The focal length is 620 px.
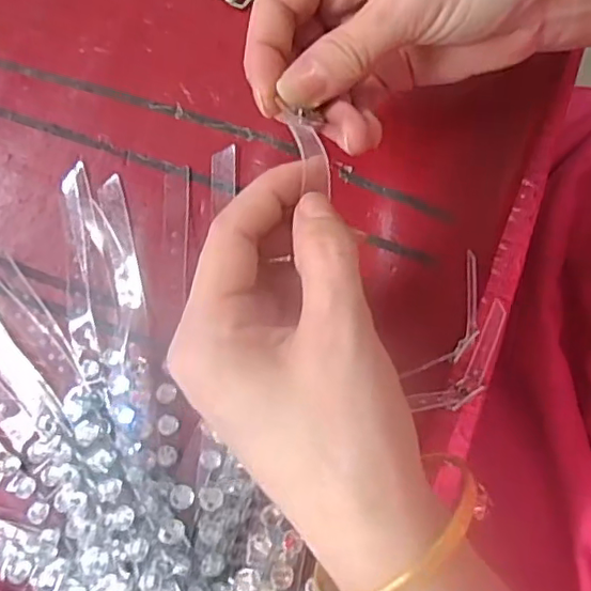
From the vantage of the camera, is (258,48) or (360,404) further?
(258,48)

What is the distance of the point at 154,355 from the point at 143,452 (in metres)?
0.038

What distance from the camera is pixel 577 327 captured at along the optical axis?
396mm

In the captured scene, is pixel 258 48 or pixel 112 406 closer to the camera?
pixel 258 48

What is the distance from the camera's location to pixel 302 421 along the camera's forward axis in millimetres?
157

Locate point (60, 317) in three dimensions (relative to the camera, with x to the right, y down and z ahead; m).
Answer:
(-0.100, 0.009, 0.273)

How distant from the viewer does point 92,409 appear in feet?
0.855

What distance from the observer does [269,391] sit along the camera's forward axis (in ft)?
0.524

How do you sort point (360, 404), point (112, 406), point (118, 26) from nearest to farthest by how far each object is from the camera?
point (360, 404)
point (112, 406)
point (118, 26)

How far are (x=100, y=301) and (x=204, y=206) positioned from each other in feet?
0.197

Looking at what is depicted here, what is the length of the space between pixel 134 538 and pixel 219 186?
14.2cm

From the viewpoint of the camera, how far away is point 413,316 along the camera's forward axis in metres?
0.263

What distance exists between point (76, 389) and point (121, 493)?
48 millimetres

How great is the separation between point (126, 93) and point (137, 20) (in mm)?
37

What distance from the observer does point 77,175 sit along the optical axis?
277 mm

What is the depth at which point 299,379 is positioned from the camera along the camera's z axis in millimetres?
158

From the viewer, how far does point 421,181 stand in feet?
0.874

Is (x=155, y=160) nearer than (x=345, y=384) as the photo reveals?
No

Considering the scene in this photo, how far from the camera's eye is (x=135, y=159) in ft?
0.915

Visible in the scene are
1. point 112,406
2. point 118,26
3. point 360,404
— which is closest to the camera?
point 360,404

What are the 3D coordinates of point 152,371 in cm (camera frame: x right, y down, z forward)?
(-5.8, 3.0, 26.0)

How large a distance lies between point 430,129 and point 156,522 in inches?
7.60

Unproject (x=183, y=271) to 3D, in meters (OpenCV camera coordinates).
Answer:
(-0.048, -0.011, 0.267)
